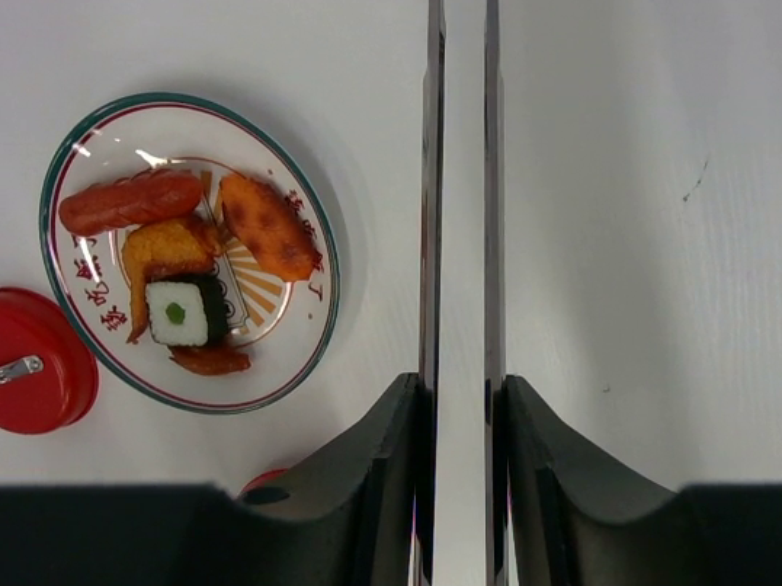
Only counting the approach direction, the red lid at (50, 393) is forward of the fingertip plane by 130mm.
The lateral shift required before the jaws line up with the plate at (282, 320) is 116mm left.
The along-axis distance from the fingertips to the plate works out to 149mm.
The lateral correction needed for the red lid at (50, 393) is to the left.
